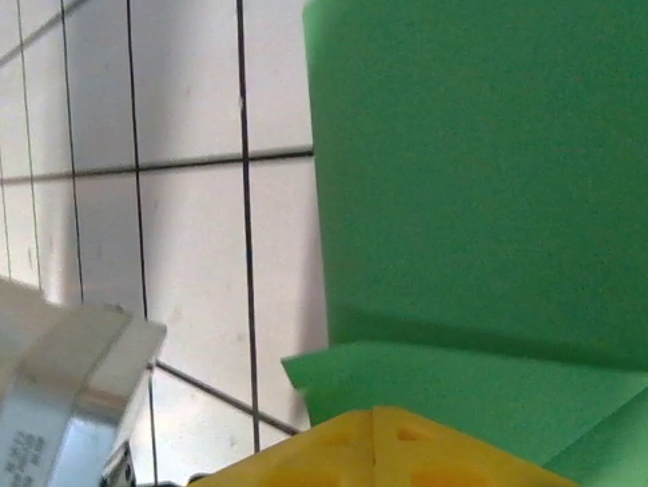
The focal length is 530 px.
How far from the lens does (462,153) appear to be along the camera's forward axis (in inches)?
5.10

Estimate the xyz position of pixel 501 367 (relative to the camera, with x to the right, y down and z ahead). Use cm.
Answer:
(4.3, 3.0, 12.5)

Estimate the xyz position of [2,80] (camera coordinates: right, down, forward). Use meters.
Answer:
(-0.277, -0.140, 0.471)

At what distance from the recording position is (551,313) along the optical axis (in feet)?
0.379

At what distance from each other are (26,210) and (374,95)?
39.5cm

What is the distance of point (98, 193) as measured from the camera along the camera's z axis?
32.1cm

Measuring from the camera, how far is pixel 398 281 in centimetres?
14.9

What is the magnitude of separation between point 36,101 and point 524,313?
0.397 meters

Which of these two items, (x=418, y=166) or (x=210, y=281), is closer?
(x=418, y=166)

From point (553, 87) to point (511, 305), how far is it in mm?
50

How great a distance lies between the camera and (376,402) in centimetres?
15.2

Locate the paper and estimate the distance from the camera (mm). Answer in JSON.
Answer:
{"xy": [495, 158], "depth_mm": 123}

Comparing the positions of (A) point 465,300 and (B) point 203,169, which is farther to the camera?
(B) point 203,169

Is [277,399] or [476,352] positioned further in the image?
[277,399]

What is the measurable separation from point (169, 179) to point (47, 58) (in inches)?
7.64

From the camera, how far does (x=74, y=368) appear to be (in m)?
0.112

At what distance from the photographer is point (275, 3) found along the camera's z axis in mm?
180

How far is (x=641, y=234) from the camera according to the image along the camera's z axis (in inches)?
3.93
